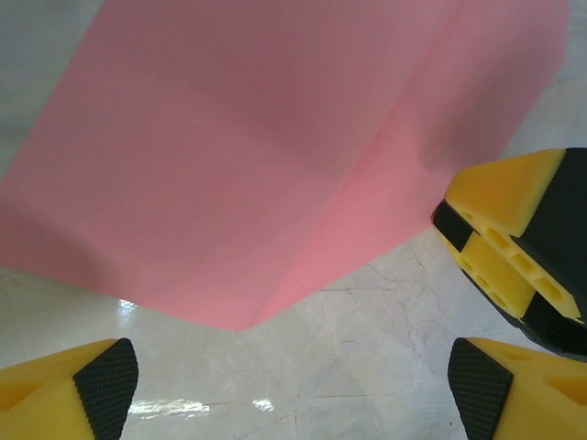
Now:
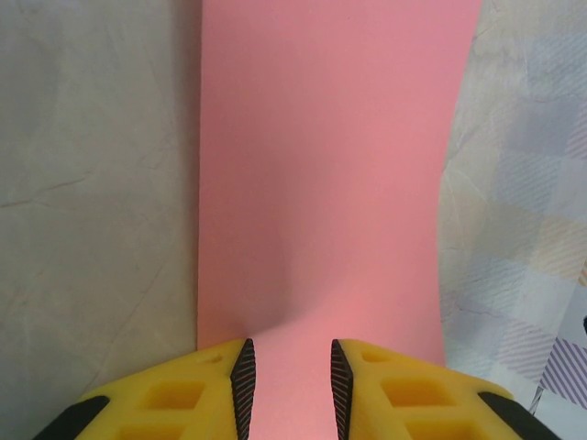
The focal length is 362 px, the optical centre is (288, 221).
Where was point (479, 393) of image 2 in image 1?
on the gripper
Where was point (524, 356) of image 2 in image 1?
hidden
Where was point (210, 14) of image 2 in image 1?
out of view
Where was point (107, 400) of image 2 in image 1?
on the gripper
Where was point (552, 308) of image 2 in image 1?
hidden
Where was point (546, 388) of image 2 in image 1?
hidden
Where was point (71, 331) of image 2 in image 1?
out of view
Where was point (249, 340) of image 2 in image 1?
on the gripper
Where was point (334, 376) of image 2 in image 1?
on the gripper
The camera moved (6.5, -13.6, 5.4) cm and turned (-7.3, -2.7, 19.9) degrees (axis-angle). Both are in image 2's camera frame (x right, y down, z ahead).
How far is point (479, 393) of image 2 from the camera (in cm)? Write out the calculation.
Match in image 1: it moves with the camera, so can't triangulate
Estimated depth ≈ 6.2 cm
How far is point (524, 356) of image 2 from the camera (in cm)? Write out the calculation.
Match in image 1: hidden, so can't triangulate
Estimated depth ≈ 36.7 cm
